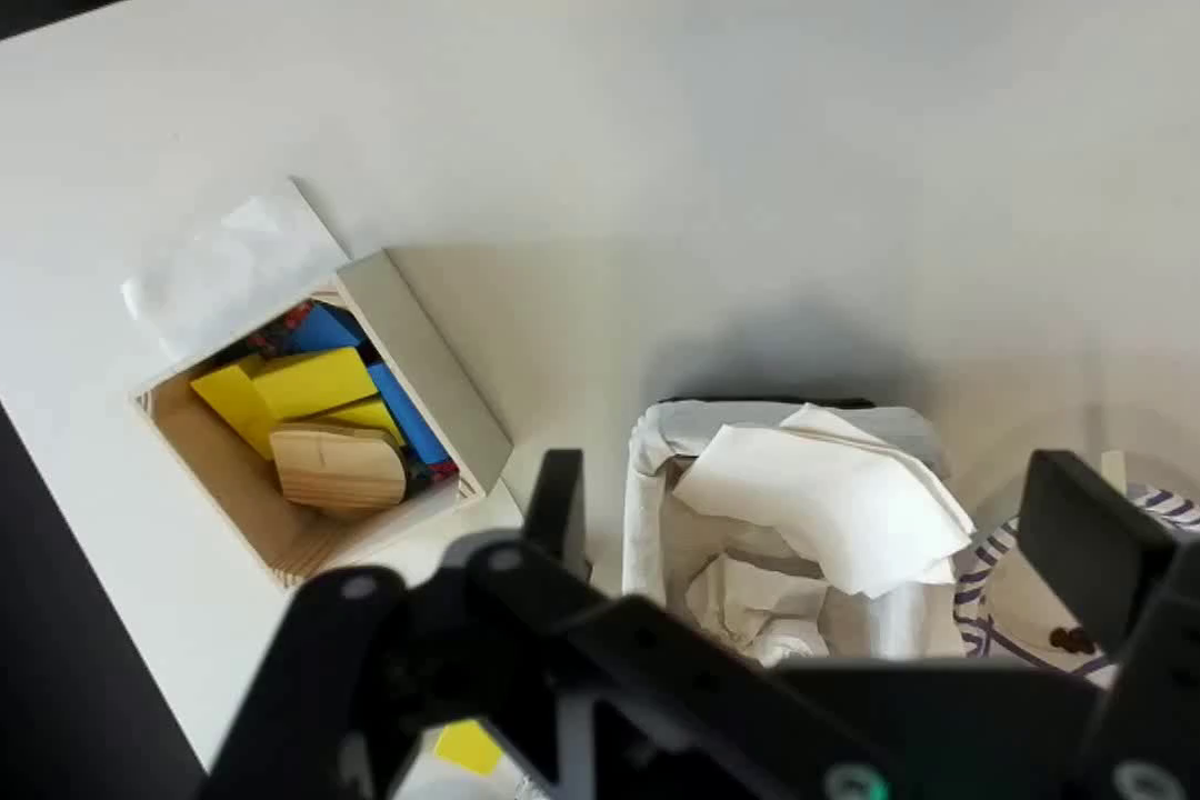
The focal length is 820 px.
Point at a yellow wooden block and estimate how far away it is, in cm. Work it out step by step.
Pixel: (310, 381)
Edges: (260, 396), (363, 366)
Size in pixels = √((363 - 260)² + (396 - 366)²) = 107 px
True size ≈ 5.8 cm
Depth = focal length × true size / size in pixels = 820 × 5.8 / 107 = 44.4 cm
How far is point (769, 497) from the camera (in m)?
0.413
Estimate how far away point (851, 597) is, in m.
0.451
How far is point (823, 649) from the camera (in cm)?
42.9
